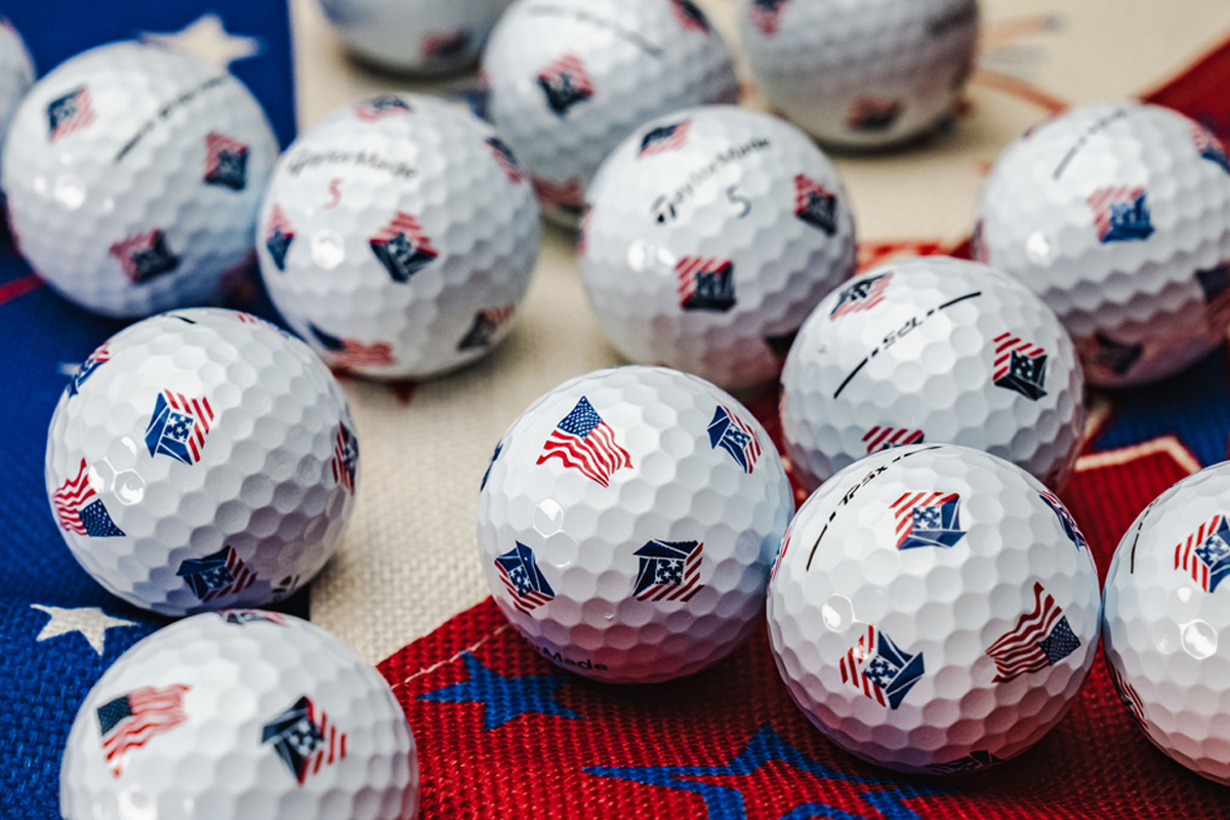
Question: Which has the larger depth value, the golf ball near 933,609 or point 765,281? Return JSON.
Answer: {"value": "point 765,281"}

Question: depth of point 354,579
Measure in inches. Return JSON.
Answer: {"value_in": 11.1}

Question: Depth-wise, which is further back, point 432,597 or point 1106,605? Return JSON.
Answer: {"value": "point 432,597"}

Question: Between the golf ball near 933,609 and point 1106,605, how far is it? Measure in inches. Return JSON.
Answer: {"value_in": 1.1}

Question: Give an estimate of the distance between point 432,597 and point 765,281. Measure in inches. Return JSON.
Answer: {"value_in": 2.9}

